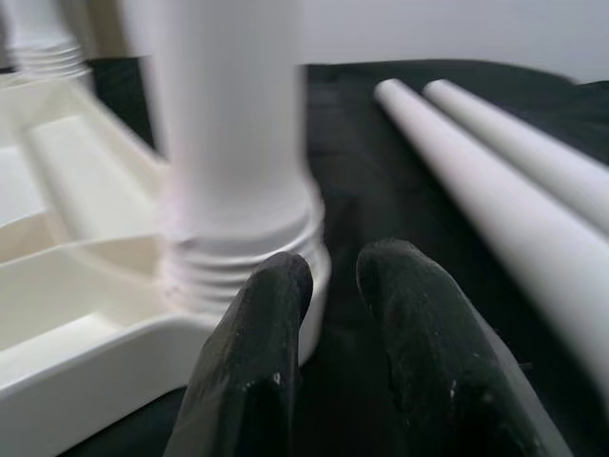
Tell me how far into the scene the spot at pixel (94, 170) sits, measured from the camera. I need it in millimeters. A rough figure will do. Digits only.

238

Of the spot at pixel (460, 329) and the spot at pixel (298, 268), which one is farther from the camera?

spot at pixel (298, 268)

Camera distance of the spot at pixel (58, 126), in millimeters? A rough figure will do. Digits only.

287

Could you work out the distance between the spot at pixel (460, 329) and the spot at pixel (443, 299), in millimeters? A rough figure will do. Digits only.

7

